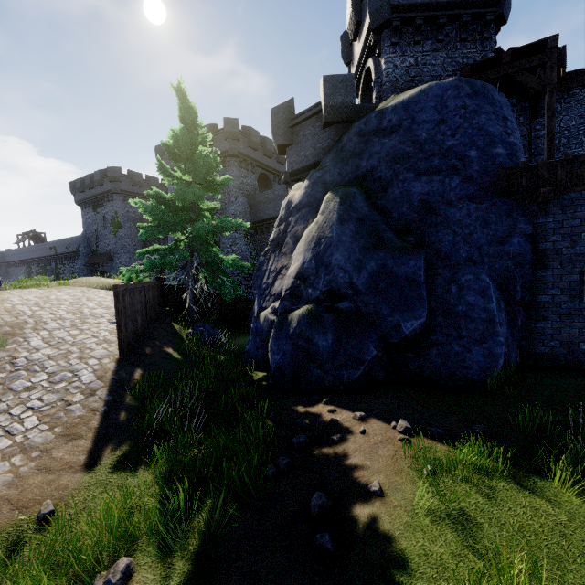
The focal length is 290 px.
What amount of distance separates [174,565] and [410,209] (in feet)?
31.7

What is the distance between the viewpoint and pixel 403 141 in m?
10.2

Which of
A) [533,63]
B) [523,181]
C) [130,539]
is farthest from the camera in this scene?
[533,63]

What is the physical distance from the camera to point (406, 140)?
10172mm

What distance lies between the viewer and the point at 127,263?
38.1 m

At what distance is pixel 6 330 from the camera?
852 cm

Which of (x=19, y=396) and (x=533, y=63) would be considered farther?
(x=533, y=63)

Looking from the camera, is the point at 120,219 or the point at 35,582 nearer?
the point at 35,582

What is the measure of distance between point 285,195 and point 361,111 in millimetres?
13508

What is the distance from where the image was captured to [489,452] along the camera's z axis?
4734 millimetres

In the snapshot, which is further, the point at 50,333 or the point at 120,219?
the point at 120,219

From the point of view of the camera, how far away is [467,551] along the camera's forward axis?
3.12m

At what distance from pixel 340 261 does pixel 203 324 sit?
6.92 meters

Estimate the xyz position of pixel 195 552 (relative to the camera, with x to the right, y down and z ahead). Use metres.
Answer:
(-1.15, 3.08, 3.47)

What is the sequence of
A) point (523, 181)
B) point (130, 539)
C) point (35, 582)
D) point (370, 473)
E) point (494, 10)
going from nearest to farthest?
point (35, 582)
point (130, 539)
point (370, 473)
point (523, 181)
point (494, 10)

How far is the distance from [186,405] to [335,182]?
9009 mm

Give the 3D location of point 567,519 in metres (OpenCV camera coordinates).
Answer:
(3.23, 2.67, 3.44)

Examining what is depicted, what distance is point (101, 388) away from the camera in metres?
6.58

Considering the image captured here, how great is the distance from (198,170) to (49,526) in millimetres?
12152

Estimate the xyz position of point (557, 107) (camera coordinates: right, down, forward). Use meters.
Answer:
(11.80, -8.25, 13.04)

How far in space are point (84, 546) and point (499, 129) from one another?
13.5m

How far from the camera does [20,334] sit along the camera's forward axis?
850 centimetres

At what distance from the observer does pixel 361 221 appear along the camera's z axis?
898cm
